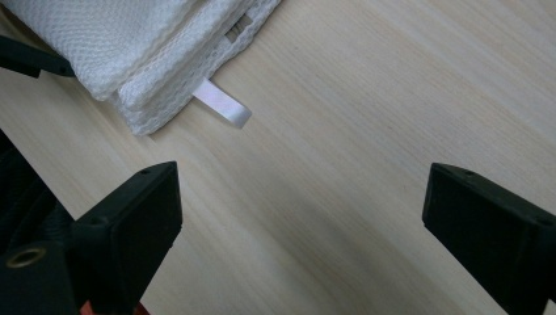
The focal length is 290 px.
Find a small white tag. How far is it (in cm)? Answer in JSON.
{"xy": [223, 104], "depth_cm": 15.0}
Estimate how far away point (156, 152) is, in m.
0.156
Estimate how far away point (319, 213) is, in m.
0.139
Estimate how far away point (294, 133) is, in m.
0.144
